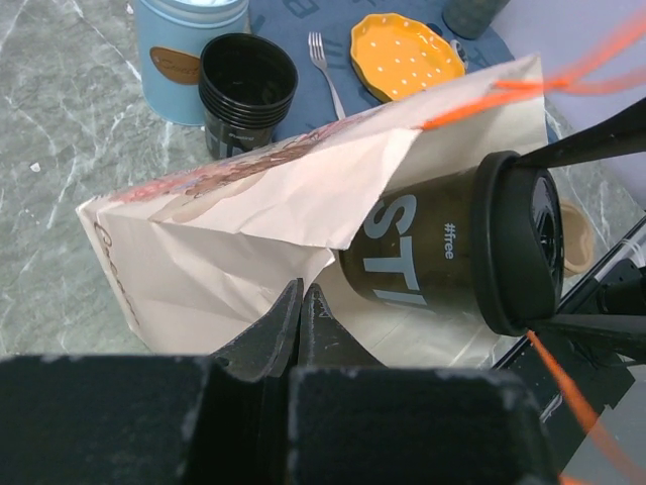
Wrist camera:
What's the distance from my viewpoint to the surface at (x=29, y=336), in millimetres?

About 332 mm from the camera.

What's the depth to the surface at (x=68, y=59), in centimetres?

The depth is 44.6 cm.

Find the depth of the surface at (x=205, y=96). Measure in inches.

Its depth is about 14.0 in.

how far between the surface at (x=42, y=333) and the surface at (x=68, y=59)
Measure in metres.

Straight line: 0.313 m.

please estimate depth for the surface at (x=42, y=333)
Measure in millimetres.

Around 336 mm.

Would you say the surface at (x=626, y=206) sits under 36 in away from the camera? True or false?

true

